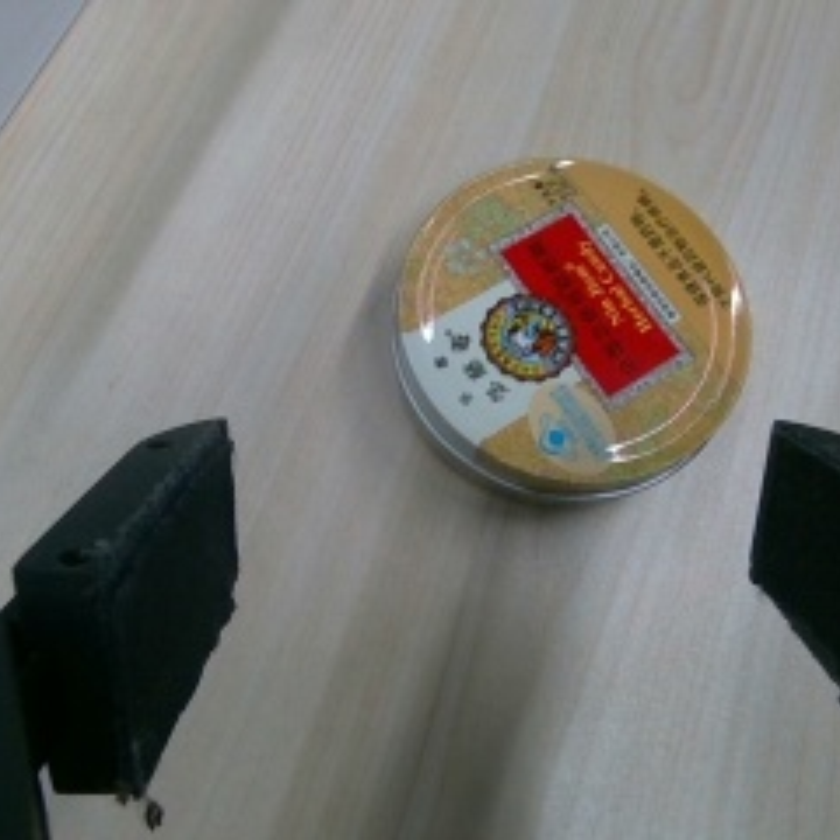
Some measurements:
For this image, determine the depth of the round tin. Report lengths in cm.
14.7
check: width of the round tin < 15cm? Yes or no?
Yes.
